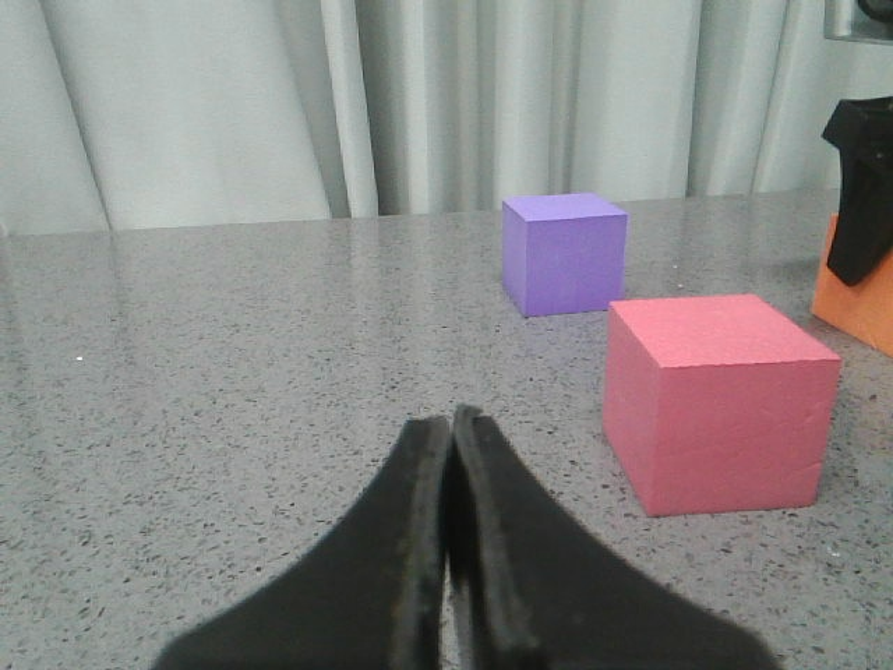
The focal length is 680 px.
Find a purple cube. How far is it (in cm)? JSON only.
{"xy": [563, 240], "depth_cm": 39.5}
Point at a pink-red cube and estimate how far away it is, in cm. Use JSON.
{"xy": [720, 391], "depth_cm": 22.4}
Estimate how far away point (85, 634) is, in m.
0.201
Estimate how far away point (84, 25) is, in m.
0.567
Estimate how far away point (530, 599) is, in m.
0.064
